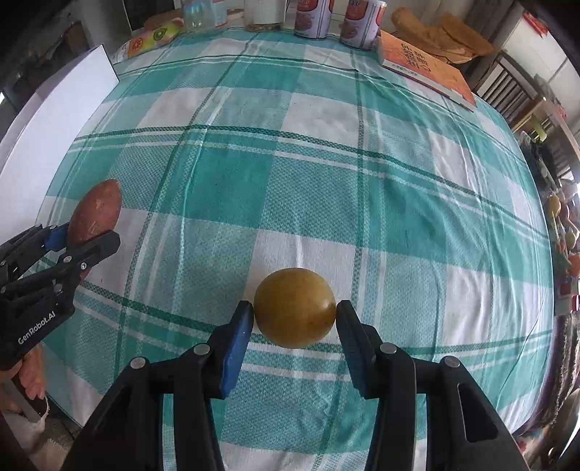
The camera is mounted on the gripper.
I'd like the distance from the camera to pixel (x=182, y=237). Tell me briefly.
Somewhere near 6.3 inches.

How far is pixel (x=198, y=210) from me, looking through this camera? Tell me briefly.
About 6.5 inches.

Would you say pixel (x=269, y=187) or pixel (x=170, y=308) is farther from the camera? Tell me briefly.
Pixel (x=269, y=187), by depth.

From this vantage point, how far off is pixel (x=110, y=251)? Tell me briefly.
About 4.9 inches from the camera.

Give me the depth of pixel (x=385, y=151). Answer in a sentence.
I'd estimate 7.8 inches.

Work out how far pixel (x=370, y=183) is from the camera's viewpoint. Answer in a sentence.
The camera is 7.4 inches from pixel (x=370, y=183).

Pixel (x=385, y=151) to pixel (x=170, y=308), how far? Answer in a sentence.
It's about 9.4 inches.

